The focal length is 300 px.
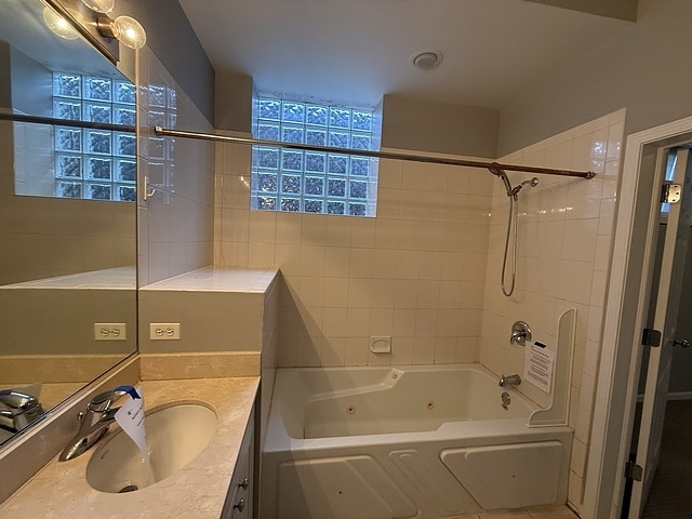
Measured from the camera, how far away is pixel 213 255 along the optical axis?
2.15m

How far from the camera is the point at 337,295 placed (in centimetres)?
228

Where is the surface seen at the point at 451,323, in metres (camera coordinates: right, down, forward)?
(0.86, 0.52, 2.43)

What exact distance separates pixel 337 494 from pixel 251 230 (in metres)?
1.67

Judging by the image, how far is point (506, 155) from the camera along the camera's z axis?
2.29m

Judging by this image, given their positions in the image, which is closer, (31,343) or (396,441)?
(31,343)

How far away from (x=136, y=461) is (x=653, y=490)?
272 cm

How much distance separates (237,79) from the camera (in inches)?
82.4

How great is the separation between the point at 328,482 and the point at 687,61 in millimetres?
2388

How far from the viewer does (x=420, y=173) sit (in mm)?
2320

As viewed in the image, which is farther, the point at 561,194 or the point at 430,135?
the point at 430,135

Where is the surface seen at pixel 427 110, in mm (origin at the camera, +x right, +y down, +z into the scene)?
(625, -1138, 2293)

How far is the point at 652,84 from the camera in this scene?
133 cm

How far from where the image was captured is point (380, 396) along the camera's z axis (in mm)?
2260

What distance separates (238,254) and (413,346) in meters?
1.53

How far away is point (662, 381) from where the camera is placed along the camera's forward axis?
1.53 metres

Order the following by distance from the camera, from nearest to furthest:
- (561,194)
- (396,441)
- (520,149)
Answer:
1. (396,441)
2. (561,194)
3. (520,149)

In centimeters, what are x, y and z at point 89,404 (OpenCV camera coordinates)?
(-71, 40, 83)

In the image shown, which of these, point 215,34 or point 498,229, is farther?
point 498,229

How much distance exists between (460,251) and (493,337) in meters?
0.72

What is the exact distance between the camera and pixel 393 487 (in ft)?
4.97

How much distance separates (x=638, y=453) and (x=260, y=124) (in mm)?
3066

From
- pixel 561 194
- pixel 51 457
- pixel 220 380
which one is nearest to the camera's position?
pixel 51 457
